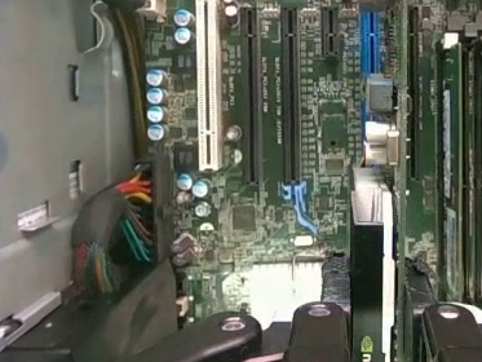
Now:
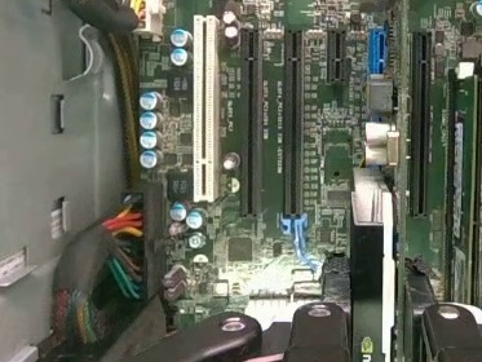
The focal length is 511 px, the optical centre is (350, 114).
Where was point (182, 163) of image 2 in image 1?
[187, 136]
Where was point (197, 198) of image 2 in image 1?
[202, 167]
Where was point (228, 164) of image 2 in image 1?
[230, 136]
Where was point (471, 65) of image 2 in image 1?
[455, 35]
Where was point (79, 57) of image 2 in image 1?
[91, 33]
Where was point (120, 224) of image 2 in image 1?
[132, 188]
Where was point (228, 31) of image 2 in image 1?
[228, 10]
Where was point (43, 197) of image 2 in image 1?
[61, 156]
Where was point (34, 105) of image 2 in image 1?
[52, 71]
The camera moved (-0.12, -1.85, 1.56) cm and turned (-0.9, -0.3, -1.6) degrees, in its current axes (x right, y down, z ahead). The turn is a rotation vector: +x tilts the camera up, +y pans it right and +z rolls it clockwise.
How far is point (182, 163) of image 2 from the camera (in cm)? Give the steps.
In image 1: (187, 136)
Lens distortion: small
Without the rotation = (187, 136) rotated by (0.9, 0.3, 1.6) degrees = (190, 123)
Parallax in y = 123 − 163 = -40 px
Pixels from centre = 123 − 114 = 9 px
Depth = (focal length × move down − pixels from centre × move ahead) ÷ parallax = (511 × (-1.85) − 9 × 1.56) ÷ (-40) = (-945.35 − 14.04) ÷ (-40) = -959.39 ÷ (-40) = 24.0 cm
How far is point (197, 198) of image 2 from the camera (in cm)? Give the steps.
In image 1: (202, 167)
Lens distortion: small
Without the rotation = (202, 167) rotated by (0.9, 0.3, 1.6) degrees = (204, 155)
Parallax in y = 155 − 198 = -43 px
Pixels from centre = 155 − 114 = 41 px
Depth = (focal length × move down − pixels from centre × move ahead) ÷ parallax = (511 × (-1.85) − 41 × 1.56) ÷ (-43) = (-945.35 − 63.96) ÷ (-43) = -1009.31 ÷ (-43) = 23.5 cm
